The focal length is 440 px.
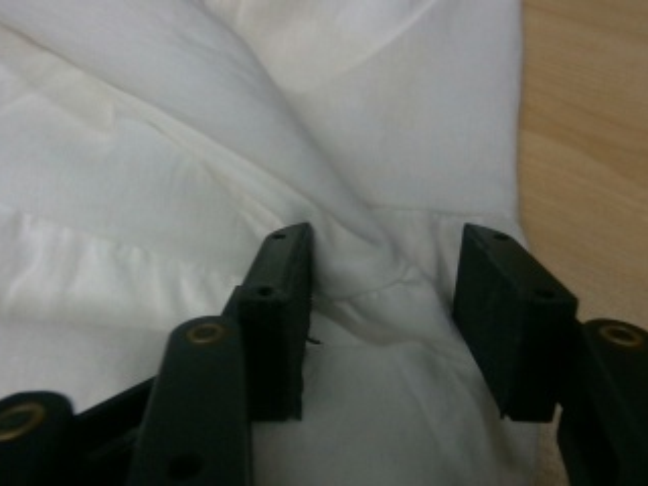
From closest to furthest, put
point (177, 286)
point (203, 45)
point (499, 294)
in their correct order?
1. point (499, 294)
2. point (177, 286)
3. point (203, 45)

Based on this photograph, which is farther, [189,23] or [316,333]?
[189,23]

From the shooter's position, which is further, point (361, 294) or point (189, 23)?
point (189, 23)

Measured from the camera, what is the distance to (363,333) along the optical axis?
9.7 cm

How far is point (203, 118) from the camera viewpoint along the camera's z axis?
136mm

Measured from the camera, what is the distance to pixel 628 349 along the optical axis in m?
0.062

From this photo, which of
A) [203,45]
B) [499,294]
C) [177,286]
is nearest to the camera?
[499,294]

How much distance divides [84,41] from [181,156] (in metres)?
0.073

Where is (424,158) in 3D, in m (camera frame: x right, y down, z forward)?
(0.028, -0.023, 0.120)

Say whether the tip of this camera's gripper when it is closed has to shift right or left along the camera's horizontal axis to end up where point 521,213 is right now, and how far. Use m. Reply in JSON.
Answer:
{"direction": "right", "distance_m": 0.039}

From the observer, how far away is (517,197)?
0.112 m

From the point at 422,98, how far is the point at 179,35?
0.090 meters

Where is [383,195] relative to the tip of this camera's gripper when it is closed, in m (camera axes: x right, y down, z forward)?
(0.002, -0.019, 0.003)

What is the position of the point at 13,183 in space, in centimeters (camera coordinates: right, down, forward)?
(-9.4, -1.8, 13.7)

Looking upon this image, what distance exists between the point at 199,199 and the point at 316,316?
48 mm

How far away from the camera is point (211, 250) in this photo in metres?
0.111

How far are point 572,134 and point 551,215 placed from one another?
31 millimetres

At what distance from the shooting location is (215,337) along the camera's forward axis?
69 millimetres

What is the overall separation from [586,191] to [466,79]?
1.91 inches

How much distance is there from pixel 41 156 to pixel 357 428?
128mm

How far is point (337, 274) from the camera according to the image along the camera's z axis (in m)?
0.102

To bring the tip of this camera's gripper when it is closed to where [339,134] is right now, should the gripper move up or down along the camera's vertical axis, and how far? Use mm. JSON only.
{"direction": "up", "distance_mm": 39}

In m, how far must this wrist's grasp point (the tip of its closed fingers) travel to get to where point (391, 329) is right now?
0.020

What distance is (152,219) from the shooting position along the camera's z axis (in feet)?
0.391

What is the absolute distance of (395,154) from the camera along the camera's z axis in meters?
0.122

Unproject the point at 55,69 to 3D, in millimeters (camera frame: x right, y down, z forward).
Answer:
(-100, -64, 166)

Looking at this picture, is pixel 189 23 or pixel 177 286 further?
pixel 189 23
